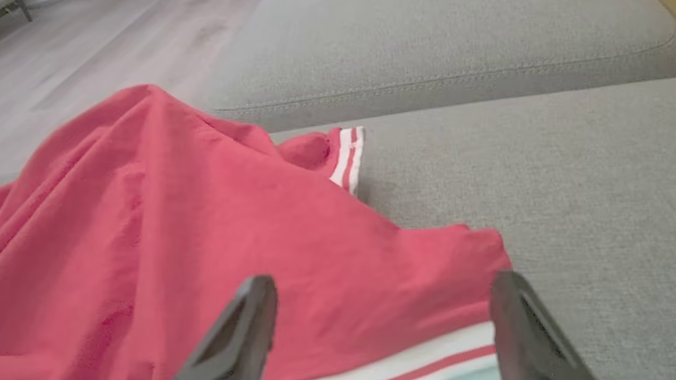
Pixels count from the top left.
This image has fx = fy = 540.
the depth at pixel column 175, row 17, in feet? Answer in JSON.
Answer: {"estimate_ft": 8}
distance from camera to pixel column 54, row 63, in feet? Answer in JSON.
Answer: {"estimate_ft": 7}
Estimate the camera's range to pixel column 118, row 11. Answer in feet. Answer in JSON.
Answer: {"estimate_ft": 9}
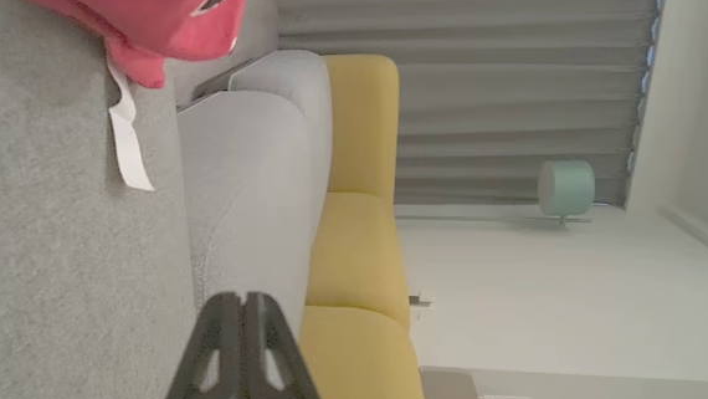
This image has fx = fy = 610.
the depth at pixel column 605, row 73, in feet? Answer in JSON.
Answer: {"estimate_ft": 12}
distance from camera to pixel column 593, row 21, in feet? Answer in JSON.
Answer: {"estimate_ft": 12}
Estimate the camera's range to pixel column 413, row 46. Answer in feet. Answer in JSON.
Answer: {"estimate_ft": 12}
